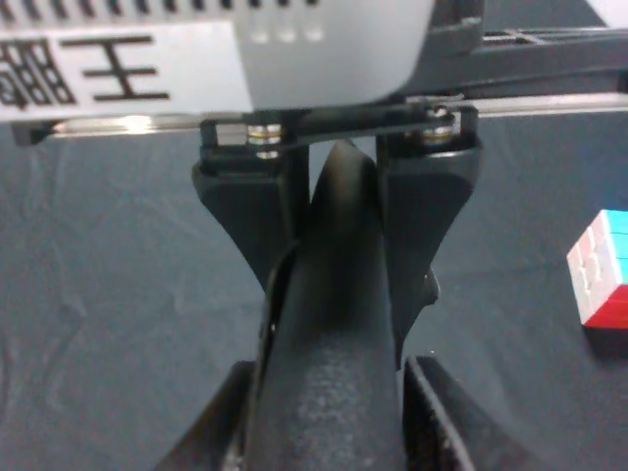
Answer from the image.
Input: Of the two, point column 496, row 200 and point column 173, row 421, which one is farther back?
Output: point column 496, row 200
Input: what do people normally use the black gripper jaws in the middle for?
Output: they're used for grabbing and holding things.
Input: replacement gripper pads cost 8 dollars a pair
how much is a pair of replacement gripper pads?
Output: a pair costs 8 dollars.
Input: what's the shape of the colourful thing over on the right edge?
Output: it looks like a cube
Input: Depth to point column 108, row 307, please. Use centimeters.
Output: 36.6 cm
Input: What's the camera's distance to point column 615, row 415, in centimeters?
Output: 36.3 cm
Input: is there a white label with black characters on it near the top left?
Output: yes, there is
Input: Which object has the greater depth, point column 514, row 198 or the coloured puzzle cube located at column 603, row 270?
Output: point column 514, row 198
